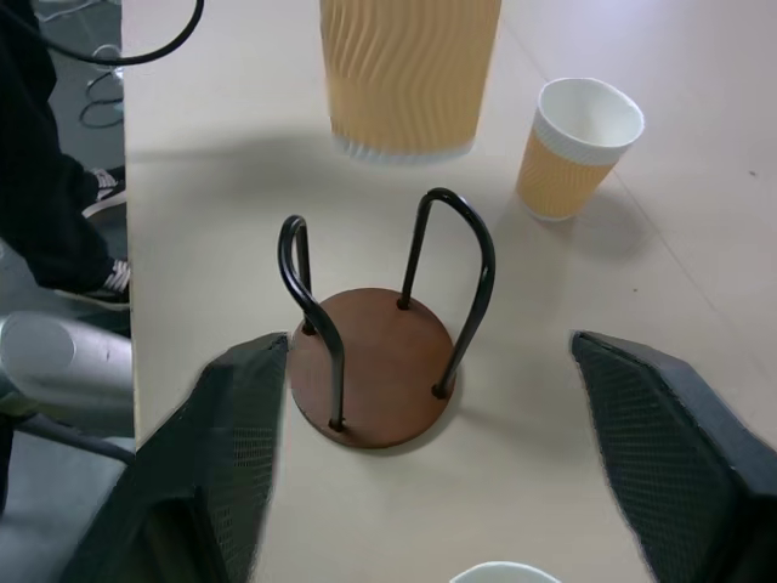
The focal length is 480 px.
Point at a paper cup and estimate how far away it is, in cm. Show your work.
Location: (586, 126)
Edge pixels: (534, 118), (605, 175)
Size in pixels = sqrt((605 - 534)^2 + (175 - 118)^2) = 91 px
Real size: about 6.4 cm
Depth = focal length * real size / size in pixels = 480 * 6.4 / 91 = 33.8 cm
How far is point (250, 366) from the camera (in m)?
0.081
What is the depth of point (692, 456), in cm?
6.5
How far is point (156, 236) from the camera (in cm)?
34.6
